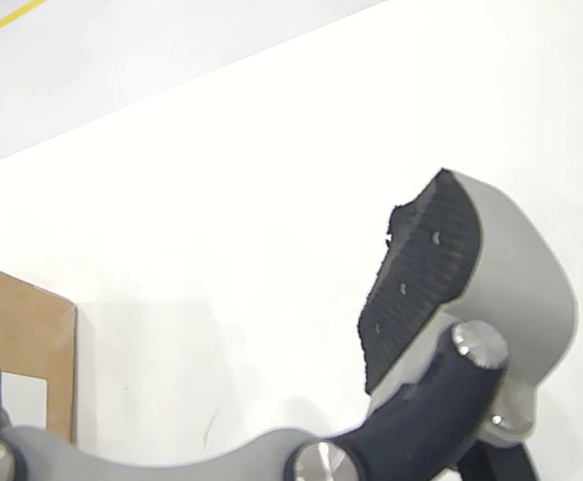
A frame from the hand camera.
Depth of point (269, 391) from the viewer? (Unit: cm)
Looks like 29.5 cm.

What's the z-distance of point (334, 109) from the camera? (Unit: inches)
13.8 in or so.

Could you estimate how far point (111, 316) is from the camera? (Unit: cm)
Point (111, 316) sits about 34.7 cm away.

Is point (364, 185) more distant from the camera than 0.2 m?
yes

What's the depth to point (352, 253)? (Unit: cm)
The camera is 30.8 cm from point (352, 253).

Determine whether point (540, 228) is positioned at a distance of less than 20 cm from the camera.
no

